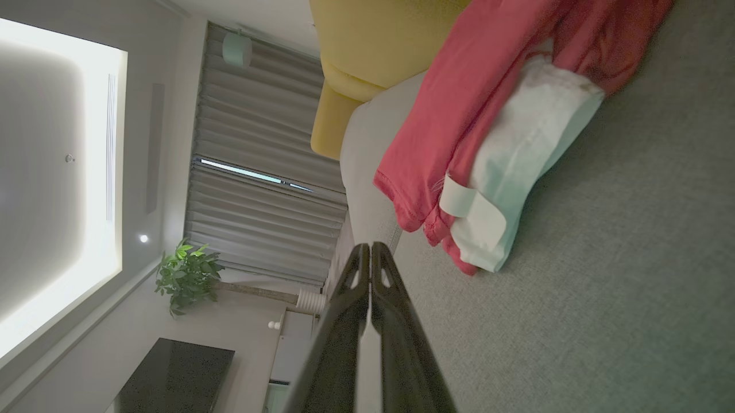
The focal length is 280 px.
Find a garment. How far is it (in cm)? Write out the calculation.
Location: (506, 132)
Opposite edges: (458, 246), (565, 70)
Span in pixels = √((565 - 458)² + (246 - 70)²) = 206 px
True span ≈ 11.7 cm
Distance = focal length × true span / span in pixels = 280 × 11.7 / 206 = 15.9 cm
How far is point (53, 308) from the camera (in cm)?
226.0
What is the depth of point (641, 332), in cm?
11.1
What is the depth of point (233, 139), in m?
3.42
